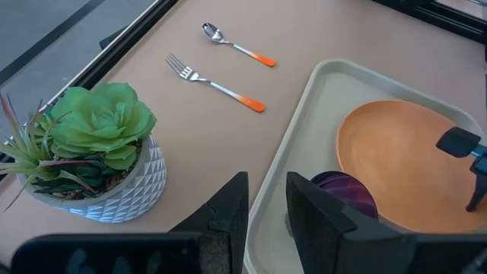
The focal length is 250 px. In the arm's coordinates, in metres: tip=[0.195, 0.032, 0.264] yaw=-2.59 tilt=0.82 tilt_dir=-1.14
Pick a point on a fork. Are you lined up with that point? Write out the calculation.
Fork: at (188, 74)
Spot straight below the gripper: (229, 238)
Error right in the image ~ -0.087 m
Error up in the image ~ 0.290 m
Image right, in the arm's axes = (cos(yaw), sin(yaw)) = (cos(-2.59), sin(-2.59)) = (-0.852, -0.524)
Image up, in the arm's axes = (-sin(yaw), cos(yaw)) = (0.524, -0.852)
Move = error right * image right + error up * image up = -0.087 * (-0.852, -0.524) + 0.290 * (0.524, -0.852) = (0.226, -0.201) m
Target = tip + move = (0.195, 0.032) + (0.226, -0.201) = (0.421, -0.169) m
Length of the move = sqrt(0.226**2 + (-0.201)**2) = 0.302 m
Lined up (within 0.02 m)? 0.302 >= 0.02, so no
